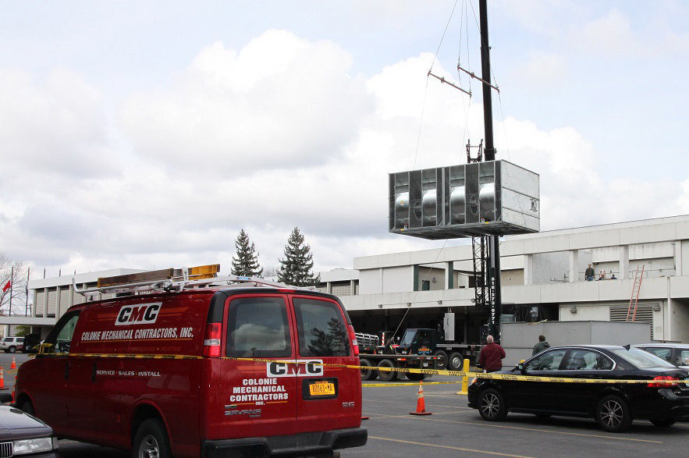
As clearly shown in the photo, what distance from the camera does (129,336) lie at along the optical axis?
873 cm

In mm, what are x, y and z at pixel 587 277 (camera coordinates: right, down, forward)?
(14806, 2952, 45906)

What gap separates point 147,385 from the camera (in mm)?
8109

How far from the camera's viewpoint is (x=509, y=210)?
31.9 metres

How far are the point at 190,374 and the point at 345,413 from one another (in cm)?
186

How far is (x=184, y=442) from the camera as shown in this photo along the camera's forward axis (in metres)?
7.50

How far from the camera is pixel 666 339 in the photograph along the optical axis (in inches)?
1641

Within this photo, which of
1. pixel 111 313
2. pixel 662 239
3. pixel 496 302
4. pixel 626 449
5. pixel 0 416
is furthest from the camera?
pixel 662 239

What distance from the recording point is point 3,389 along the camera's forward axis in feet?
73.4

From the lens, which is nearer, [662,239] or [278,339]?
[278,339]

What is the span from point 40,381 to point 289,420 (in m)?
4.14

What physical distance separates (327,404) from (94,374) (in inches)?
116

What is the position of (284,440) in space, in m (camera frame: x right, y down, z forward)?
(-0.62, 2.18, 7.76)

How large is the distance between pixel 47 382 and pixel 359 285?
183 feet

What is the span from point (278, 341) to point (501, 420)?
8172 mm

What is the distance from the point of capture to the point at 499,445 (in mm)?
11562

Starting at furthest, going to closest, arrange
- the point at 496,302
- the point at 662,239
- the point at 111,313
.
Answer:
the point at 662,239
the point at 496,302
the point at 111,313

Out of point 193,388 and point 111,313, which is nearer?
point 193,388

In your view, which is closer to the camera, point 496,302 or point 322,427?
point 322,427

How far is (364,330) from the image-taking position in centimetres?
6794

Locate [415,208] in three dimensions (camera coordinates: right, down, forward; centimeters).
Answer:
(326, -93, 3453)

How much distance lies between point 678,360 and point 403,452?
882 cm

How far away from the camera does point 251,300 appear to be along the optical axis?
312 inches
